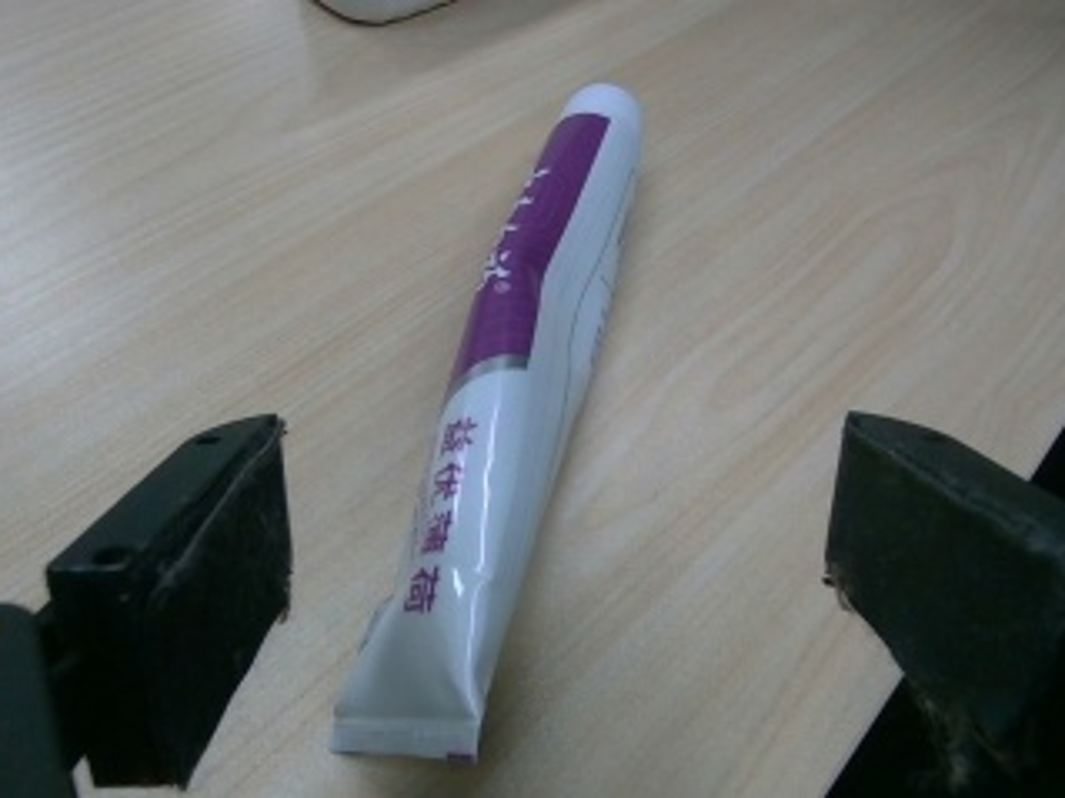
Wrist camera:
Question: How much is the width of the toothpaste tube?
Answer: 1.0 in

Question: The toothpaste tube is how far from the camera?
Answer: 5.5 in

